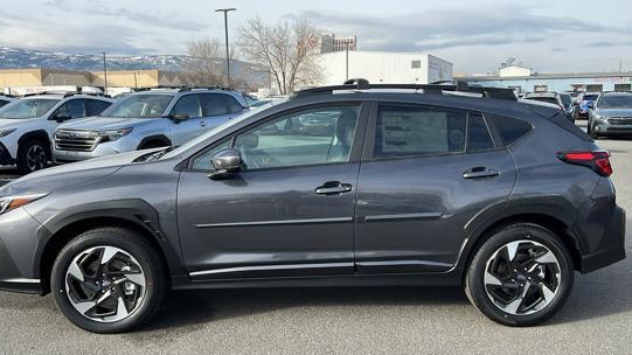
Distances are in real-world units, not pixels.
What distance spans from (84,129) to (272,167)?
7.08 m

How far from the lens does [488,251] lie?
418 centimetres

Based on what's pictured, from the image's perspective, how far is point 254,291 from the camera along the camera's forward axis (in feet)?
16.3

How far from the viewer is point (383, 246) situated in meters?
4.13

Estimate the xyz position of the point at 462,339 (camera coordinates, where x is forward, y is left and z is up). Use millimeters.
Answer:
(4027, -998, -1106)

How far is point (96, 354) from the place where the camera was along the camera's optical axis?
3.79 m

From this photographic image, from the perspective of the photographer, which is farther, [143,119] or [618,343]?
[143,119]

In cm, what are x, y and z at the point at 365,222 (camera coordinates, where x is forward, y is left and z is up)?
(407, -34, -31)

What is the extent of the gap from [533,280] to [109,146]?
7.60 meters

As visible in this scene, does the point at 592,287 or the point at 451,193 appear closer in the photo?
the point at 451,193

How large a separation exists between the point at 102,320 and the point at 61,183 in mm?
996

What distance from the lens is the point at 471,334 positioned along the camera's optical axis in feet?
13.5

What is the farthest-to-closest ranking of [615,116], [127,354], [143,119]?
[615,116]
[143,119]
[127,354]

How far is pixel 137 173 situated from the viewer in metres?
4.11

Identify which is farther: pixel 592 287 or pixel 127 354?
pixel 592 287

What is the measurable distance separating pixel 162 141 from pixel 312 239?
7.06m

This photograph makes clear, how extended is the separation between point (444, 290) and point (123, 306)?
2609 mm

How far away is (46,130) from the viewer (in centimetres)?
1219

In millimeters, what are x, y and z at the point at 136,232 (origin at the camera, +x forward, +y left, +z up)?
(4094, 1254, -387)

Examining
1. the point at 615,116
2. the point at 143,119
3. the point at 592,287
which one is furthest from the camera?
the point at 615,116

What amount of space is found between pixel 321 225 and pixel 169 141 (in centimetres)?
712

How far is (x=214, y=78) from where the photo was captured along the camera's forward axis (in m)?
77.4

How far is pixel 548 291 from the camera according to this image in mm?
4225
